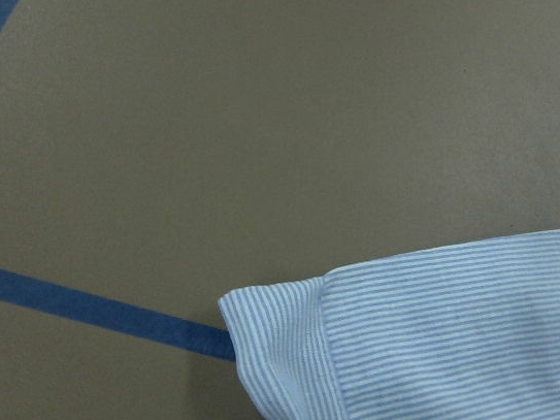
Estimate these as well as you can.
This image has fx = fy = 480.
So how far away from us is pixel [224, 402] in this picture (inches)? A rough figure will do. Depth: 7 inches.
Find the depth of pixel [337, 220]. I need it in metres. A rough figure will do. The depth is 0.20 metres.
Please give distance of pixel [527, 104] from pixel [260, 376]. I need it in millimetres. Approximately 186 millimetres.
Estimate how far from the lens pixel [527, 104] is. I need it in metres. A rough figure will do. 0.24 metres or so.
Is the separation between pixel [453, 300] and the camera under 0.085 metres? no
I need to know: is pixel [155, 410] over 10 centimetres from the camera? yes
